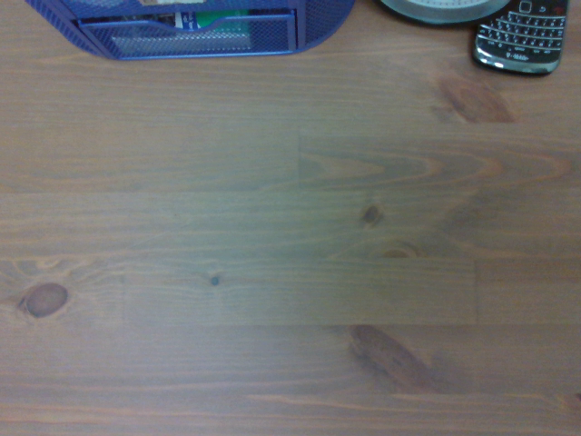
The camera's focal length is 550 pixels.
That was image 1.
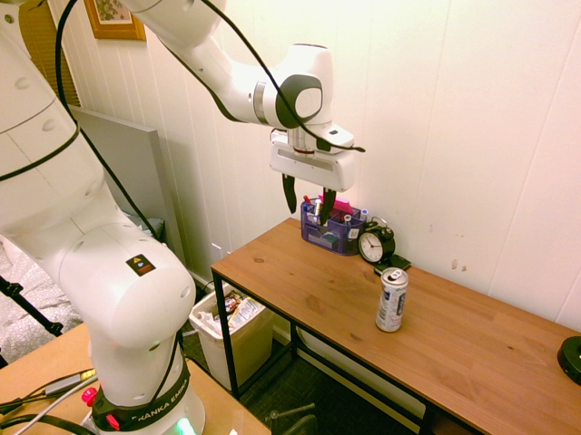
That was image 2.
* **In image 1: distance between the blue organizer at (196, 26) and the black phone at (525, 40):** 20.9 cm
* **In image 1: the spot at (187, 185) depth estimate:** 36.7 cm
